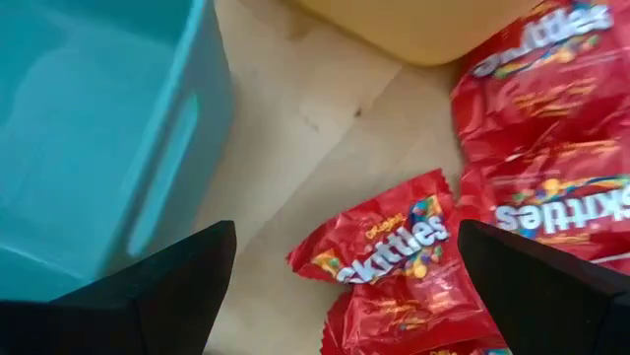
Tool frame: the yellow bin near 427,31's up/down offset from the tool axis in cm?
up 6.8
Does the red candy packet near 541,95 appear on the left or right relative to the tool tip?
right
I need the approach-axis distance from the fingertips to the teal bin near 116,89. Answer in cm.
6.0
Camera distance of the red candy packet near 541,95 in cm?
14.0
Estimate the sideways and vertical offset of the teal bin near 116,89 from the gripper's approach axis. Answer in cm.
left 10.7 / up 4.5
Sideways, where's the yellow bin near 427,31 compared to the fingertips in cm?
right 3.2
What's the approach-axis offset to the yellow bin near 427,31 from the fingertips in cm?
3.7
